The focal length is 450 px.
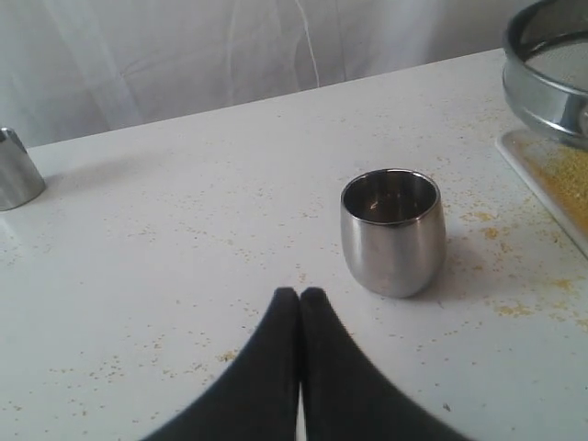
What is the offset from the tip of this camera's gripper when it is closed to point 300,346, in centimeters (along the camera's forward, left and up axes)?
(-3.0, 0.0, 0.3)

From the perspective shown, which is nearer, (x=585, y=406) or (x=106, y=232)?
(x=585, y=406)

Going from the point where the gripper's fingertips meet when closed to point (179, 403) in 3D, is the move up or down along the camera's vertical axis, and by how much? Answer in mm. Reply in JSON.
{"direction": "down", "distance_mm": 94}

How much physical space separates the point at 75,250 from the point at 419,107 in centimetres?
43.5

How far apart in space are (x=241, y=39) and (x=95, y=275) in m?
0.47

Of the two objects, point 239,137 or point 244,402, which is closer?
point 244,402

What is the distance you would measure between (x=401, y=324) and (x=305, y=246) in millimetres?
114

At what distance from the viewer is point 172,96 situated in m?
0.77

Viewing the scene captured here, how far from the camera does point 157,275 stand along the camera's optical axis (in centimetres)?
39.1

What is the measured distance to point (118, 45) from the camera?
2.358 ft

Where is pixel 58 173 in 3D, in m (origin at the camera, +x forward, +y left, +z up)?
(0.618, 0.317, 0.037)

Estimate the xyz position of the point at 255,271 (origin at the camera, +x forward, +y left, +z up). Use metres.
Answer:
(0.372, 0.030, -0.058)

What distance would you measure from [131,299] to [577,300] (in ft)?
1.07

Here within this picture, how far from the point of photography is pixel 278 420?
63mm

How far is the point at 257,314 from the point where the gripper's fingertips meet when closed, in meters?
0.22

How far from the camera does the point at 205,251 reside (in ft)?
1.34

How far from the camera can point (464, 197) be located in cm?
41.0

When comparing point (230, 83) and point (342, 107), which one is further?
point (230, 83)

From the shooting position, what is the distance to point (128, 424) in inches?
10.89

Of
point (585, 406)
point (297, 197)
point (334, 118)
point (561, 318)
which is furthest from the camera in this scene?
point (334, 118)

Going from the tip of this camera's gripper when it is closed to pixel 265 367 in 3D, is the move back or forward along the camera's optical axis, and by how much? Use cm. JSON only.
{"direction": "back", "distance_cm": 4.1}

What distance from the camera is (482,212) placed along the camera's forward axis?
1.270 feet

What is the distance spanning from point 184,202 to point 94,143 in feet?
0.94

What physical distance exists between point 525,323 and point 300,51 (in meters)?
0.58

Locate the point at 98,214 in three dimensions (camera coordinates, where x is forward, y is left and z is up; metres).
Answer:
(0.500, 0.213, -0.016)

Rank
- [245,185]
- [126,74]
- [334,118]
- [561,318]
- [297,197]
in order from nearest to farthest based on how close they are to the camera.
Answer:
1. [561,318]
2. [297,197]
3. [245,185]
4. [334,118]
5. [126,74]

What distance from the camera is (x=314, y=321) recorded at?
9.6 centimetres
